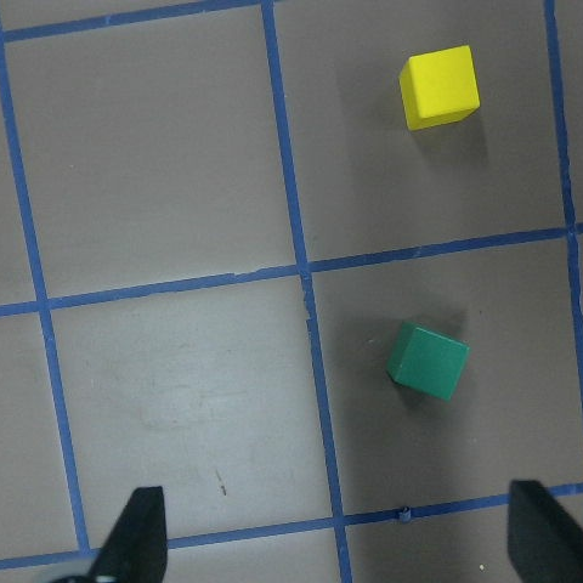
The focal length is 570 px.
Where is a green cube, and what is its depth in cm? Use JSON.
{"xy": [426, 361], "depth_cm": 46.4}
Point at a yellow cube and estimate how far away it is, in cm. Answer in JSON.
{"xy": [437, 81], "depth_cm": 44.7}
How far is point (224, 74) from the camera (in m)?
0.49
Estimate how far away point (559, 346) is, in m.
0.52
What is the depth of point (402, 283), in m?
0.51
